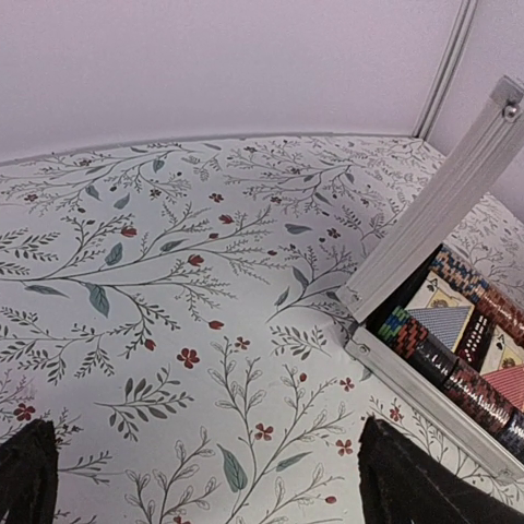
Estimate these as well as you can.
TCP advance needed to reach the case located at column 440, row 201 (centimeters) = 12.3
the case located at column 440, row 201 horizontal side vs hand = right
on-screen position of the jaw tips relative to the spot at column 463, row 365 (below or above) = below
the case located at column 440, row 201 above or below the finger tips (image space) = above
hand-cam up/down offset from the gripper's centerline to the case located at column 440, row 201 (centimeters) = up 3.6
